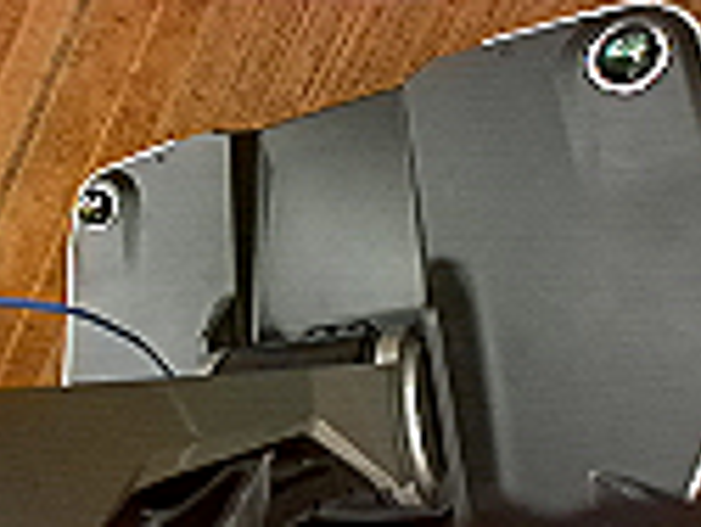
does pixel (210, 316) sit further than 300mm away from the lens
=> Yes.
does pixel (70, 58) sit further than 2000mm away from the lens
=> No.
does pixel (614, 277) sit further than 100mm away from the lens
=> Yes.
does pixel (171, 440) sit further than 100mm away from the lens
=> Yes.
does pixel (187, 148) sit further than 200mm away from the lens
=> Yes.
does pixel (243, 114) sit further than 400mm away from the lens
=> Yes.
